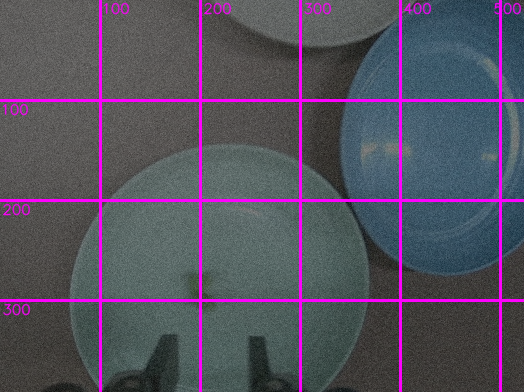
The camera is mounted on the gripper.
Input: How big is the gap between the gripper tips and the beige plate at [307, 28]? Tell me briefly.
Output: Looks like 21.4 cm.
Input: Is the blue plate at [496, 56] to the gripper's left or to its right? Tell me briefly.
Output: Hmm, right.
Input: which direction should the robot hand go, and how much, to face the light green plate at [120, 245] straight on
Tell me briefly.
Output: 6.1 cm left and 4.7 cm up, then it's aligned.
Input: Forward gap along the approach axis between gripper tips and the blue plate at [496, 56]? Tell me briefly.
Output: 11.7 cm from the fingertips.
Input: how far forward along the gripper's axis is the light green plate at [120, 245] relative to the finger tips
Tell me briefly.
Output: It's 6.8 cm.
